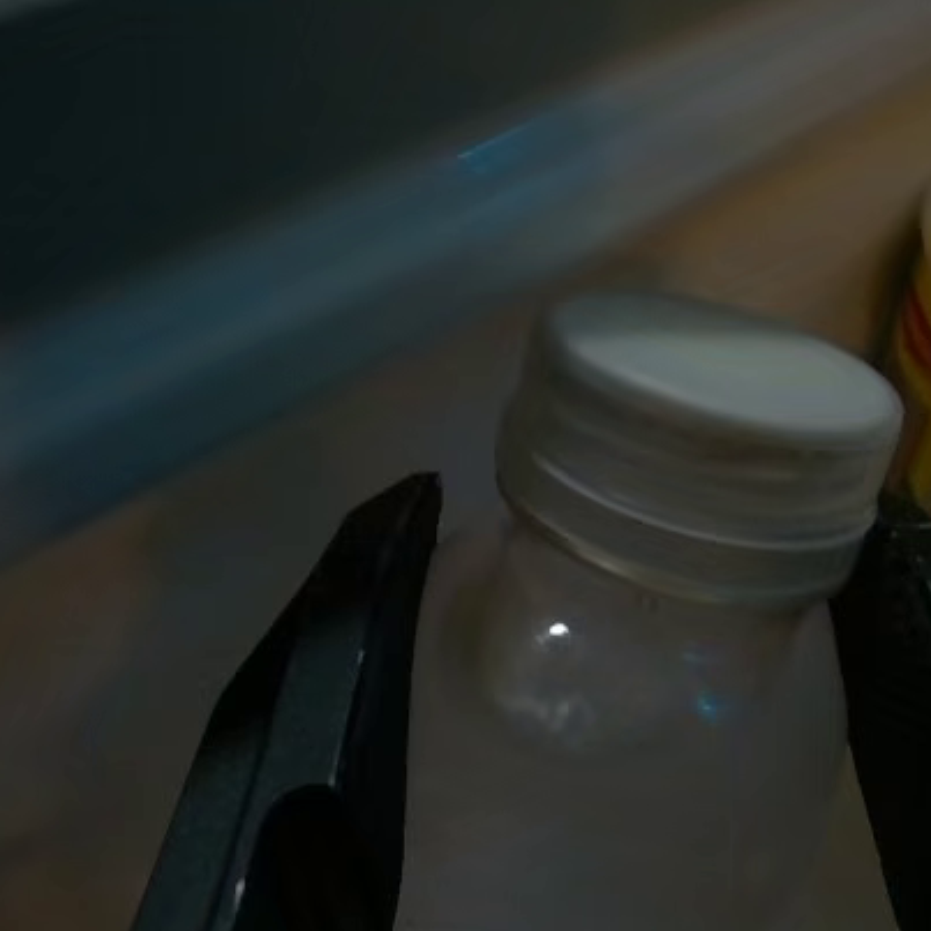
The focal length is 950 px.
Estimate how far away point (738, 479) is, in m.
0.076
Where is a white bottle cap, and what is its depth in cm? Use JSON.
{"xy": [698, 447], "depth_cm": 7.5}
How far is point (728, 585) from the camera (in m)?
0.079
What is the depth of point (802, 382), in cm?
8.0
